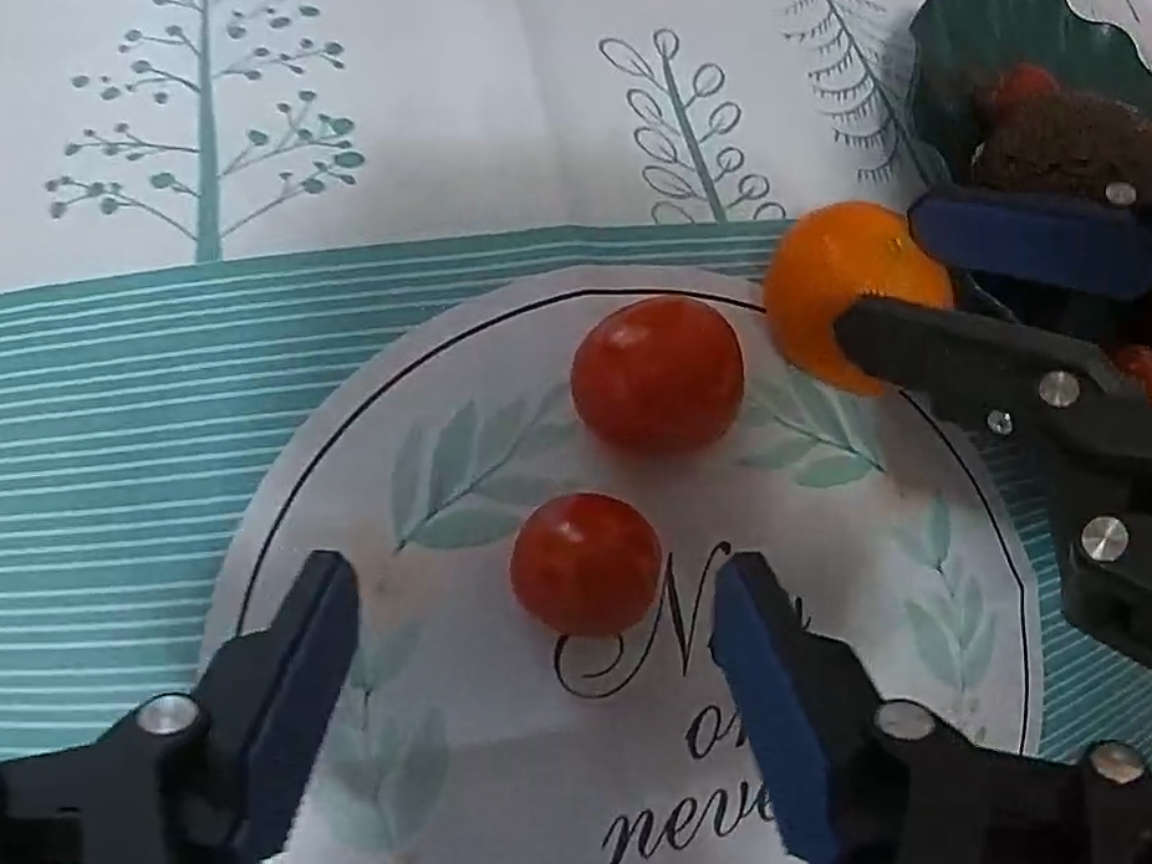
<question>A mislabeled point sits on the small red tomato at [589, 552] although it was supposed to mark the orange at [851, 249]. Is the mistake an offset to the left or right?</question>
<answer>left</answer>
<question>If you slide a card upward over the picture from the bottom, which of the small red tomato at [589, 552] or the orange at [851, 249] disappears sooner?</question>
<answer>the small red tomato</answer>
<question>Which of the orange at [851, 249] or the small red tomato at [589, 552] has the larger y coordinate if y increases downward in the image?</question>
<answer>the small red tomato</answer>
<question>If the orange at [851, 249] and the small red tomato at [589, 552] traded places, would the small red tomato at [589, 552] then be on the left or right of the orange at [851, 249] in the photo?</question>
<answer>right</answer>
